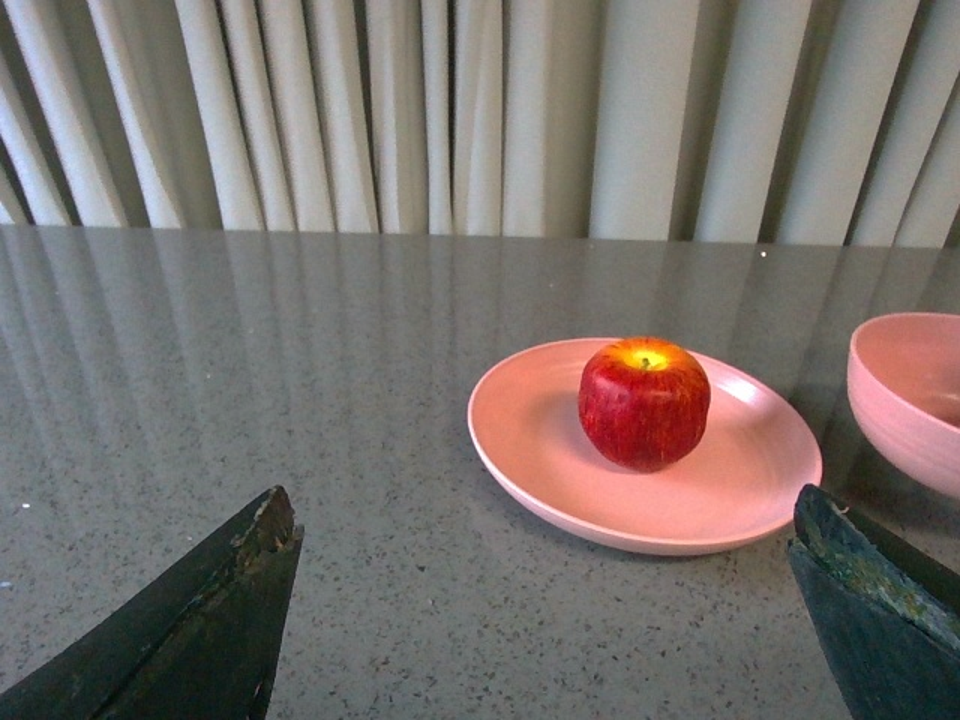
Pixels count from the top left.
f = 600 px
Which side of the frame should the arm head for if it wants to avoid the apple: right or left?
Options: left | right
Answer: left
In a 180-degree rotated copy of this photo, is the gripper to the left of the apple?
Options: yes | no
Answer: no
